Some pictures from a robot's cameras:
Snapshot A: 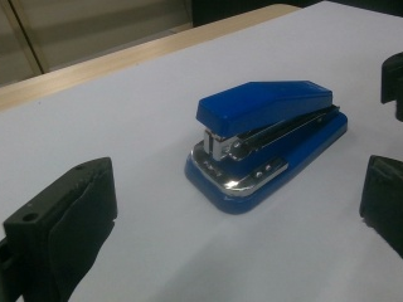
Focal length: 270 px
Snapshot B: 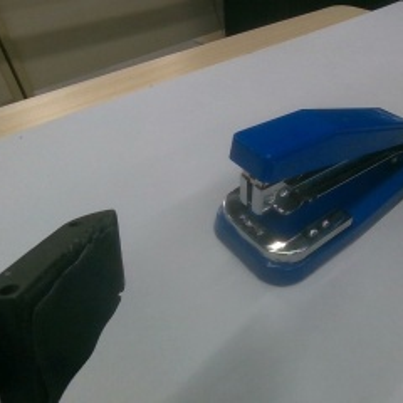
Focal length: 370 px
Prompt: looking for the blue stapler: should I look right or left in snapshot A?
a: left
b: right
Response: b: right

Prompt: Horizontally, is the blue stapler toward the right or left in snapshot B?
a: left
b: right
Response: b: right

